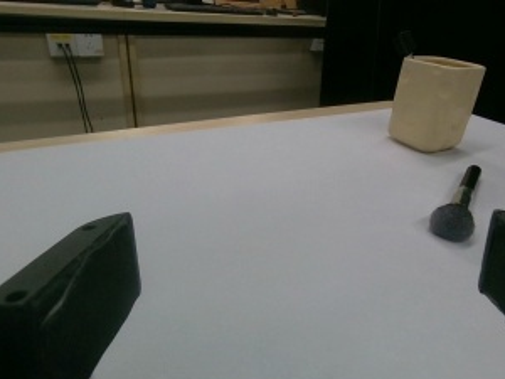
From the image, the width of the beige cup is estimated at 0.094 metres.
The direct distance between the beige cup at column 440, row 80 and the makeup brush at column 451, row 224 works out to 0.216 metres.
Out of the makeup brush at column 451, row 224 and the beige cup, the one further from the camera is the beige cup.
